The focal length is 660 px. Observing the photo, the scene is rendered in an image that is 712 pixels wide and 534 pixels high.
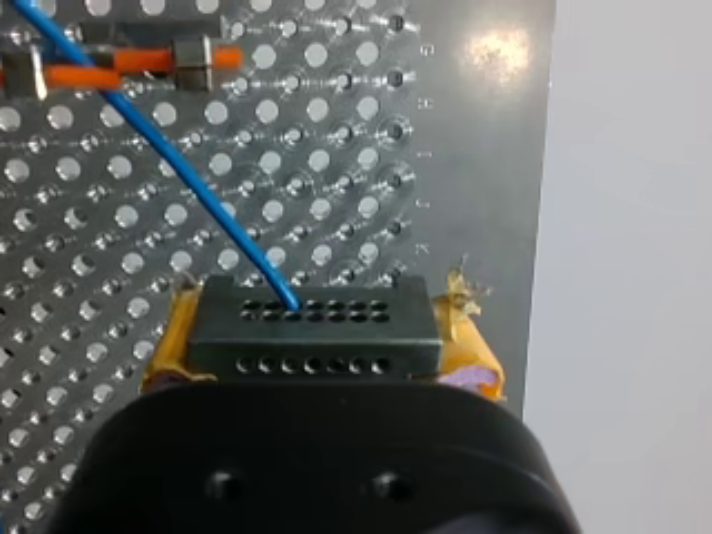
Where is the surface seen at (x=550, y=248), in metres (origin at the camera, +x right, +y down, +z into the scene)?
(0.087, -0.008, 0.306)

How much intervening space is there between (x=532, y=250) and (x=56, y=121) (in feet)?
0.67

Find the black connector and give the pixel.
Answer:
(305, 323)

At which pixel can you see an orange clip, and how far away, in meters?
[145, 61], 0.101 meters

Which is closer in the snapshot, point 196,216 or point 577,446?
point 196,216

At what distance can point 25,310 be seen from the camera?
10.86 inches

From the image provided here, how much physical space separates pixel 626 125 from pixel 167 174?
193 millimetres

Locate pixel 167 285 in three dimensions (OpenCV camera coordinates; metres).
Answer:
(-0.081, 0.008, 0.283)

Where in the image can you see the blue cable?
(210, 201)

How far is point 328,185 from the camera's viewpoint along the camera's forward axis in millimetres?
275

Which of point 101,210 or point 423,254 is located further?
point 423,254

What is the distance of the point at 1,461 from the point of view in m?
0.30

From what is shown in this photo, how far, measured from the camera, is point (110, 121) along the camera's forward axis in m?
0.26

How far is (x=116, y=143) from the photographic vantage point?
0.26 meters

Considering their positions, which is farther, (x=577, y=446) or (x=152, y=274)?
(x=577, y=446)

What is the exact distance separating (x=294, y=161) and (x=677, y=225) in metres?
0.17

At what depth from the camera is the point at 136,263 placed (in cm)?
27.7

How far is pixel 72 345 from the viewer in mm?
283

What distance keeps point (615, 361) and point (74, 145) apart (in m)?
0.26

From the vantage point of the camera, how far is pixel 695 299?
0.33 m
